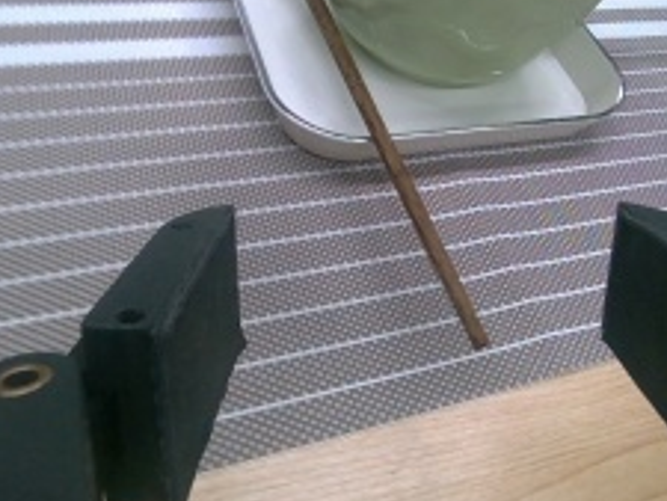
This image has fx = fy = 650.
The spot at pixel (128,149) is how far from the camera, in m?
0.214 m
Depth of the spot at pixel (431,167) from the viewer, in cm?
23.6 cm
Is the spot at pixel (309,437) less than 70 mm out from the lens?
No
